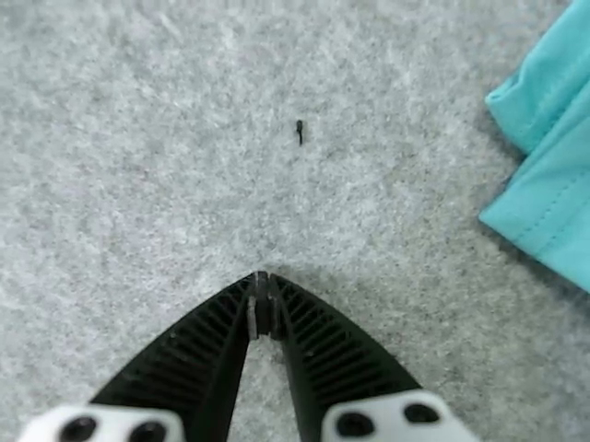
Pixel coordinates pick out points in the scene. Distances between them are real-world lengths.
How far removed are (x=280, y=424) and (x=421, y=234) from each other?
0.075m

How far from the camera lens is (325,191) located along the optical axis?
120 mm

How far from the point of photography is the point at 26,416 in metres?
0.141

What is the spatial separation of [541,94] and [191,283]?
0.361 ft

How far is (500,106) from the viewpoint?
0.361 ft

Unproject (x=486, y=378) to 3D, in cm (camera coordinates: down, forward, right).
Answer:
(4.9, 12.7, 6.1)

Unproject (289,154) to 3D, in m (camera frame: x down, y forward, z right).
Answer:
(-0.017, 0.119, 0.002)

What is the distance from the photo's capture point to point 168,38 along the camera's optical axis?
116mm

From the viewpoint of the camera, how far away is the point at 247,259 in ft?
0.411

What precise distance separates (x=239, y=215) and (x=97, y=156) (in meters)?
0.045

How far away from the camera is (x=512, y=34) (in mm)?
110

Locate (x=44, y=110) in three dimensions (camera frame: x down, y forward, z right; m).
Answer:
(-0.030, 0.122, -0.069)

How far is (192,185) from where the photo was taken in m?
0.123

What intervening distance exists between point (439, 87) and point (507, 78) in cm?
1.8

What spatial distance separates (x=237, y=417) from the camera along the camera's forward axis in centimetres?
13.6

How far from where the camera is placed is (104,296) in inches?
5.16

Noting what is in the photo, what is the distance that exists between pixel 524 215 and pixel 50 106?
0.447 ft

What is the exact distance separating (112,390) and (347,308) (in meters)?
0.069
